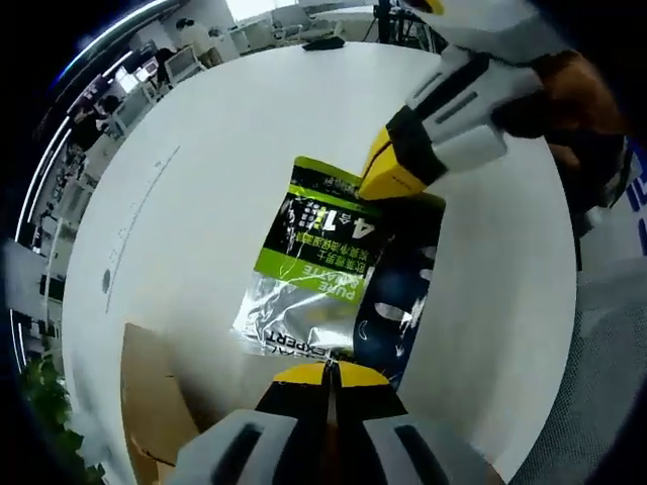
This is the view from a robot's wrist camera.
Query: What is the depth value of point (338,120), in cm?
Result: About 19.5cm.
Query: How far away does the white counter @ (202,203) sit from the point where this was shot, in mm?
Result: About 187mm.
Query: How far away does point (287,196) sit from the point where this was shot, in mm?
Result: About 156mm.
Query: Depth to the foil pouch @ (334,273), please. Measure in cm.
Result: About 14.2cm.
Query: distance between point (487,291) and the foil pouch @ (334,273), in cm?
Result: About 11.7cm.
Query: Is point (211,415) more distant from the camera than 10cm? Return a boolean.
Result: True
